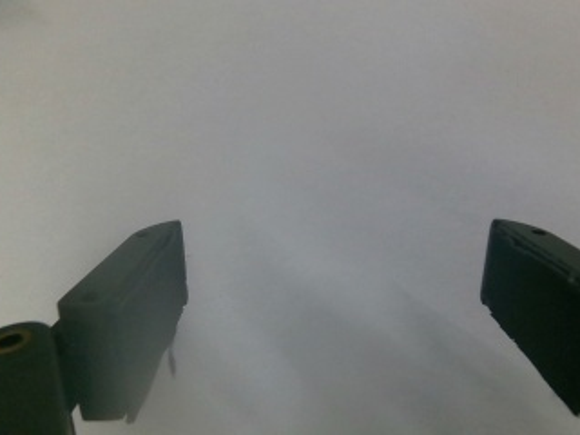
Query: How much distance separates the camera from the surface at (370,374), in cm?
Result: 11.8 centimeters.
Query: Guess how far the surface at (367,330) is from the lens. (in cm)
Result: 12.5 centimeters.
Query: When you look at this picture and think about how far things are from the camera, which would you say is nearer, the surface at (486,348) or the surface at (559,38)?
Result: The surface at (486,348).
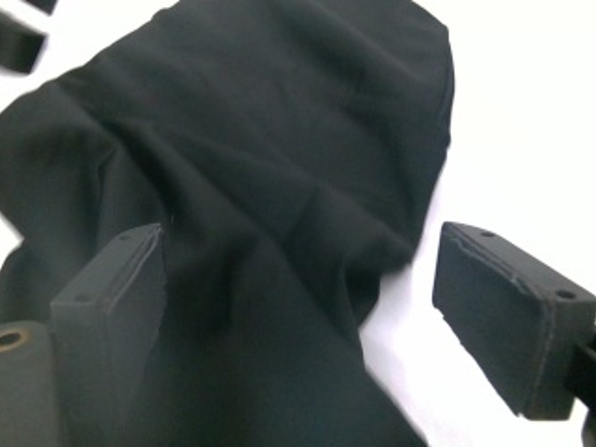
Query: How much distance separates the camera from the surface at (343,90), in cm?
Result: 21.2 centimeters.
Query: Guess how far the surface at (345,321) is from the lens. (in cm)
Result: 15.1 centimeters.
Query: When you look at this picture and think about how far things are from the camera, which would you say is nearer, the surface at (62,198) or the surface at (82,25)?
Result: The surface at (62,198).
